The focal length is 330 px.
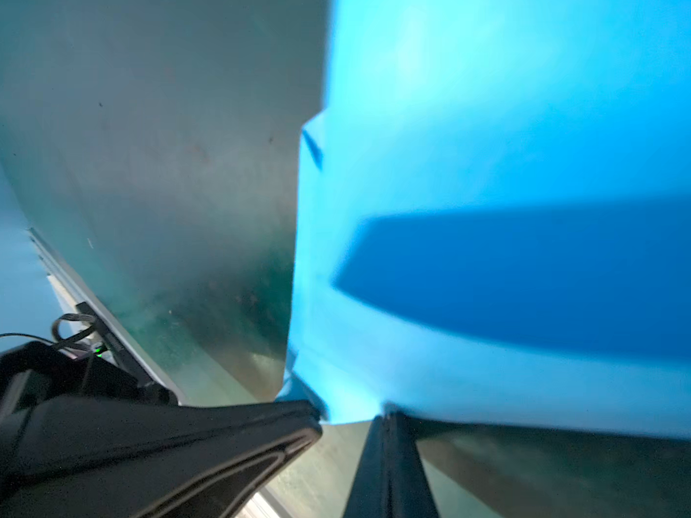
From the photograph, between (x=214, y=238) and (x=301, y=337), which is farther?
(x=214, y=238)

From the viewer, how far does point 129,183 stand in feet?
0.548

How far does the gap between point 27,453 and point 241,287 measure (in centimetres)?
6.7

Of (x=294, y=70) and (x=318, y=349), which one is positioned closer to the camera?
(x=294, y=70)

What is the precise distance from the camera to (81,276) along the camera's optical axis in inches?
14.82

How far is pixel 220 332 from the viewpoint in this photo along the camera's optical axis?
169 millimetres

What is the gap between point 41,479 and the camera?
94 mm

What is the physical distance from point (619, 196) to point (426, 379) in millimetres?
56

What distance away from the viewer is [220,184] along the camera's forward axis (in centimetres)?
11.3

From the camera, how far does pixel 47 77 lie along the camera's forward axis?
0.192 m

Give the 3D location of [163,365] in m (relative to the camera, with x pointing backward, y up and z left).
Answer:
(-0.285, -0.079, 0.144)

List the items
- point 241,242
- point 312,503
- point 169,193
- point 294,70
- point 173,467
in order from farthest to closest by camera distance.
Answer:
point 312,503 → point 169,193 → point 241,242 → point 173,467 → point 294,70

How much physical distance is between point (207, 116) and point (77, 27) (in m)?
0.087

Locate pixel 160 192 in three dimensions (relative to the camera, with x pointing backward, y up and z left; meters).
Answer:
(-0.148, 0.027, 0.077)

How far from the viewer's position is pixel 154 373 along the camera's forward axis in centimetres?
32.3

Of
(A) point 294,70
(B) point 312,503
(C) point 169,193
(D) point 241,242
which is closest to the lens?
(A) point 294,70

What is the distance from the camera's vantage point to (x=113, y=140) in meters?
0.160

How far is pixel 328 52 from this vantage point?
0.061 metres

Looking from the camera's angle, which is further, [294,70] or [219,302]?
[219,302]

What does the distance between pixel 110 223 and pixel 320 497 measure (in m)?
0.193

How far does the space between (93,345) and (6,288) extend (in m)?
0.302

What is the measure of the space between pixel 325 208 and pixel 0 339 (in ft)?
2.386

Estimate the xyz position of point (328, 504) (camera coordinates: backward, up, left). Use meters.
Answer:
(-0.156, -0.105, 0.006)
